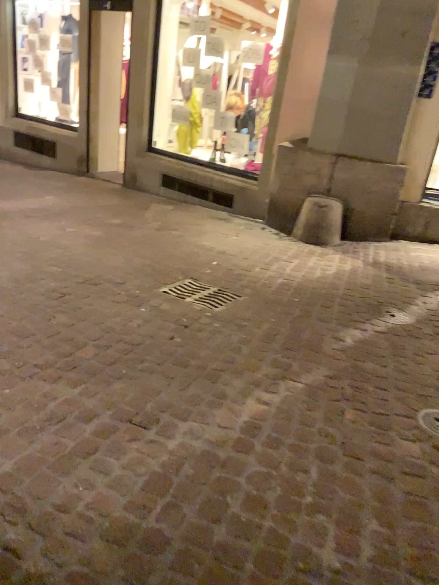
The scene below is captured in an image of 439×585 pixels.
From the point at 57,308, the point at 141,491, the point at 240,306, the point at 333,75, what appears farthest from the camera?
the point at 333,75

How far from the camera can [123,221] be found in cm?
487

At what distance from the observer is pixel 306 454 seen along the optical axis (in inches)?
73.3

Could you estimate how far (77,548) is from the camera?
138 cm

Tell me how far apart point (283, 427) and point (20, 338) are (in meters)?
1.41

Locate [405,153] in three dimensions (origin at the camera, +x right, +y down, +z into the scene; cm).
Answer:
(171, -122, 448)

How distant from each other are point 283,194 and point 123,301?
251 centimetres

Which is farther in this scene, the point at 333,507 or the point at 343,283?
the point at 343,283

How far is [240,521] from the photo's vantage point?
5.02 feet

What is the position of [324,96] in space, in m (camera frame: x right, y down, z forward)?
(1.00, -1.79, 4.59)

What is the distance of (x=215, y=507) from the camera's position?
5.16 feet

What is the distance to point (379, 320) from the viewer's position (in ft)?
10.2

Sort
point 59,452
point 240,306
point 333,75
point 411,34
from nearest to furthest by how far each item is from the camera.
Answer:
1. point 59,452
2. point 240,306
3. point 411,34
4. point 333,75

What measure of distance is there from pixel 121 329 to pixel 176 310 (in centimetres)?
42

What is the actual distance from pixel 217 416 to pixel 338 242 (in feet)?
9.63

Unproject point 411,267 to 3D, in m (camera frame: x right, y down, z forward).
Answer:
(1.61, -0.16, 4.07)

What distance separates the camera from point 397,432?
2045 mm

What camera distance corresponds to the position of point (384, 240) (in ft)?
15.4

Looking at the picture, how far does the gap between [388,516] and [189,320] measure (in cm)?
158

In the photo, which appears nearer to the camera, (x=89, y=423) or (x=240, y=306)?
(x=89, y=423)

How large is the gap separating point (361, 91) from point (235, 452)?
11.9 feet

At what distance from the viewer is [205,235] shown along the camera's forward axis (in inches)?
183

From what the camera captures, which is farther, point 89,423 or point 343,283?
point 343,283
